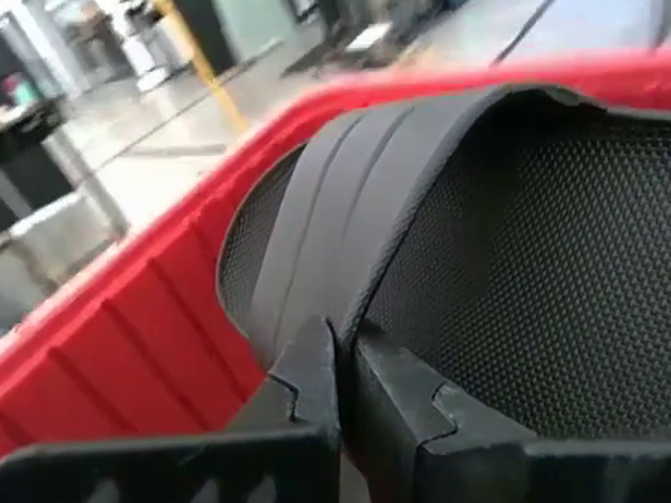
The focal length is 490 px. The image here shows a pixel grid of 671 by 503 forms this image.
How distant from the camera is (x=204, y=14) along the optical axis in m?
4.539

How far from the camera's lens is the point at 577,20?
3188mm

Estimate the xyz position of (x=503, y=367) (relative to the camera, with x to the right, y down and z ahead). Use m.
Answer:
(0.049, 0.034, 0.146)

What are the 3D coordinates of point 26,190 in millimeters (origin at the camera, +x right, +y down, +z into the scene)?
(-1818, -357, 2705)

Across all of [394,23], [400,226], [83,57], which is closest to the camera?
[400,226]

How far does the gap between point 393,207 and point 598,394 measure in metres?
0.085

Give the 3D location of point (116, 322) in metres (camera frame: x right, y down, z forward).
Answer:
(-0.109, 0.035, 0.234)

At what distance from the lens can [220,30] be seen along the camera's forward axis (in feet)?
15.321

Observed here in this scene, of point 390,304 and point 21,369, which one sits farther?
point 21,369

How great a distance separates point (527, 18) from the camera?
11.493 ft

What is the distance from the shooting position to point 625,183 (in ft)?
0.452

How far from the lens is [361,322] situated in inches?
3.94

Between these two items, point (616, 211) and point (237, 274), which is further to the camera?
point (237, 274)

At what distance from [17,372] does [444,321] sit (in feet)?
0.594

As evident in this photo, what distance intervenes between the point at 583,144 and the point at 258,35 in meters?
5.208

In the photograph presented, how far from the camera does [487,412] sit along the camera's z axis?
0.066 metres

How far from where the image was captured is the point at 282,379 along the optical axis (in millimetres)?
74

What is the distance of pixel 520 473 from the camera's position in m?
0.040

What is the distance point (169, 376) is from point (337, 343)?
0.658 ft

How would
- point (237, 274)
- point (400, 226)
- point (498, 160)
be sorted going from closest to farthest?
point (400, 226), point (498, 160), point (237, 274)

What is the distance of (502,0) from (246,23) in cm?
235.4

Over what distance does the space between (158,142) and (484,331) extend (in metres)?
4.640

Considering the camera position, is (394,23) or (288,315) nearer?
(288,315)
